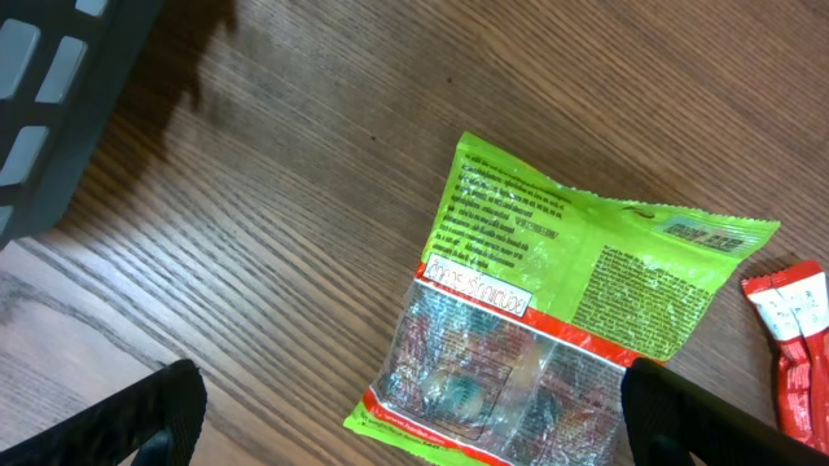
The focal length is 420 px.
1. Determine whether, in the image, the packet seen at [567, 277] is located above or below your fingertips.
above
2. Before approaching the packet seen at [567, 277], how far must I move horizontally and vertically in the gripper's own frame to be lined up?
right by 6.8cm, down by 2.8cm
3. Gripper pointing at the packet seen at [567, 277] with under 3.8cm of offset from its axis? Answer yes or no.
no
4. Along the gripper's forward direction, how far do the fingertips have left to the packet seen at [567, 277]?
about 8.9cm
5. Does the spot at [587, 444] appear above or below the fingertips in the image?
below
